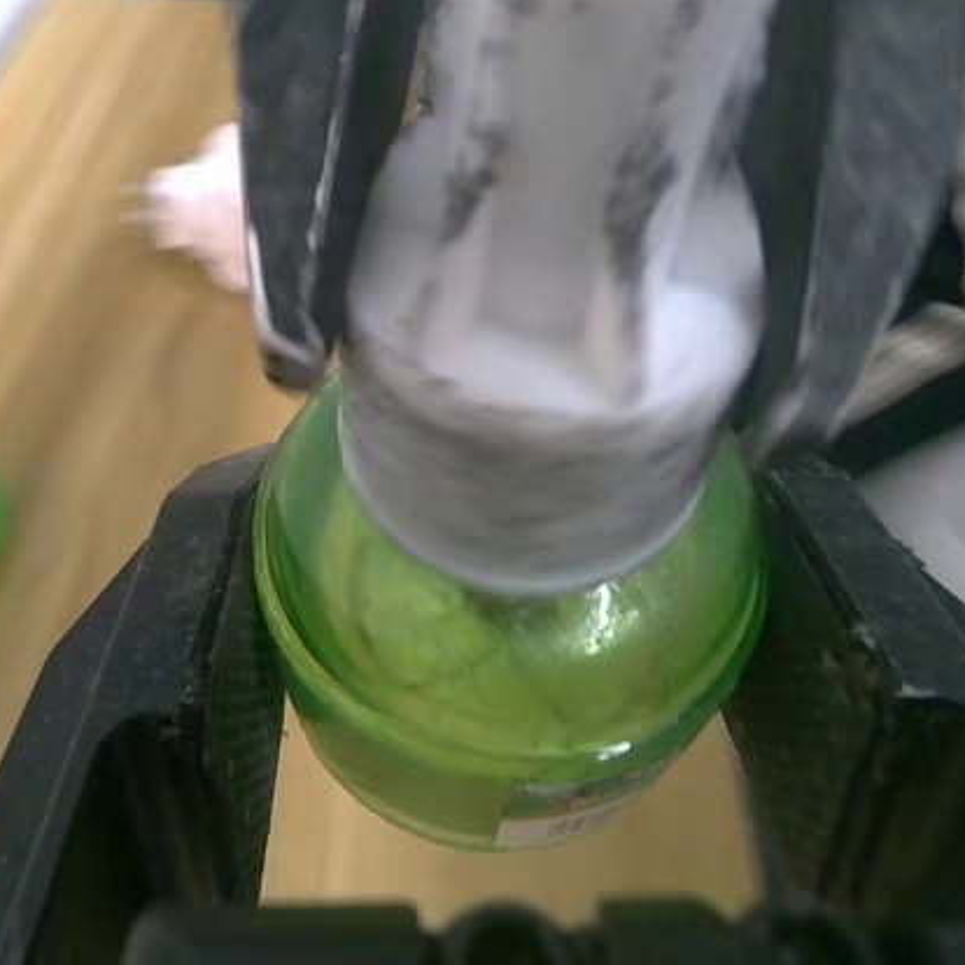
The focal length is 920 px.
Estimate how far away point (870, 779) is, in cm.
6.2
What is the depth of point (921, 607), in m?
0.064
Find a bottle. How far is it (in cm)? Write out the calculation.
Pixel: (513, 590)
Endpoints: (345, 337), (753, 352)
Span in the image = √((753 - 345)² + (352 - 337)²) = 408 px
True span ≈ 2.5 cm
Depth = focal length × true span / span in the image = 920 × 2.5 / 408 = 5.6 cm
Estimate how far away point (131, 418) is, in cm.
29.2
